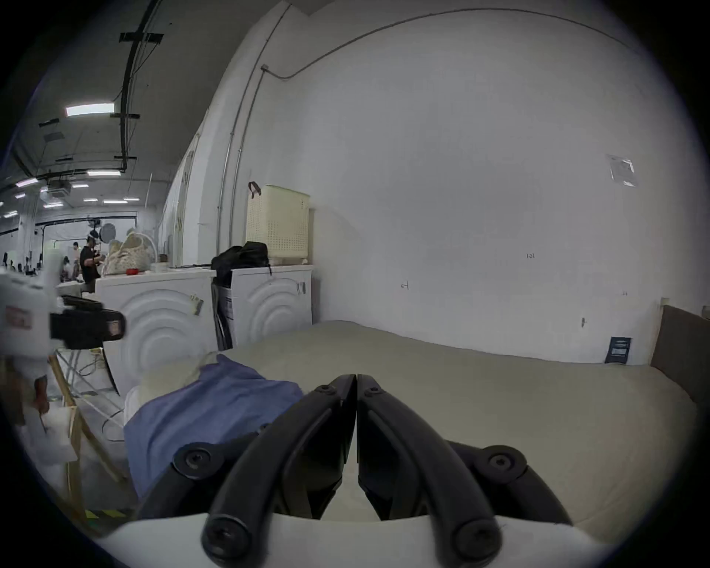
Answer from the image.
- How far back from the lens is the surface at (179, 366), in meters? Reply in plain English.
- The surface at (179, 366) appears at a camera distance of 0.55 m.
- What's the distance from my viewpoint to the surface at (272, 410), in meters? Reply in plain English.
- Relative to the camera, the surface at (272, 410) sits at a depth of 0.43 m.
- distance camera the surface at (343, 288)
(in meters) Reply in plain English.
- The surface at (343, 288) appears at a camera distance of 1.35 m.
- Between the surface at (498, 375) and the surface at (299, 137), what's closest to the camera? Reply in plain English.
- The surface at (498, 375) and the surface at (299, 137) differ in depth, and the closer of them is the surface at (498, 375).
